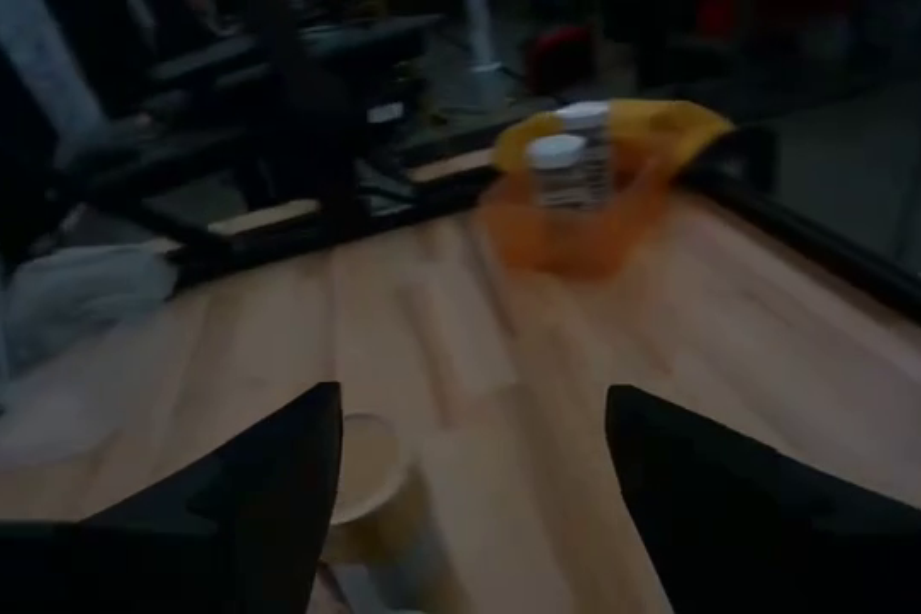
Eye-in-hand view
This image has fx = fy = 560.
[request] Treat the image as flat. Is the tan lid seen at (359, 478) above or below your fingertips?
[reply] below
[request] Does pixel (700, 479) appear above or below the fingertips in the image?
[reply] below
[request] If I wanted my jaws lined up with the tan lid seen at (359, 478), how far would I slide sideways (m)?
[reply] 0.038 meters to the left
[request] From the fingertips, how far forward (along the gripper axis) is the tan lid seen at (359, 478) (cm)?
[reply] 7.9 centimeters
